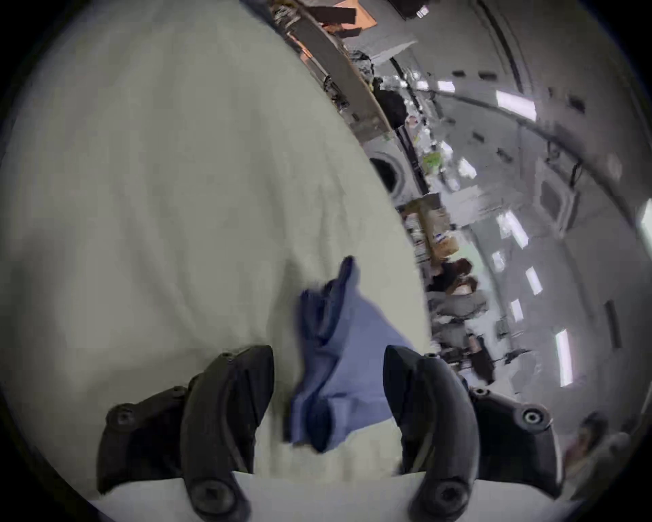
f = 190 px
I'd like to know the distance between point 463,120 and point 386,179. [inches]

roughly 319.4 in

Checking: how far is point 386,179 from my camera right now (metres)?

roughly 1.293 m

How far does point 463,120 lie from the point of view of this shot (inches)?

roughly 199.8 in

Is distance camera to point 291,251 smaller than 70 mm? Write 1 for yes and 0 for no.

0

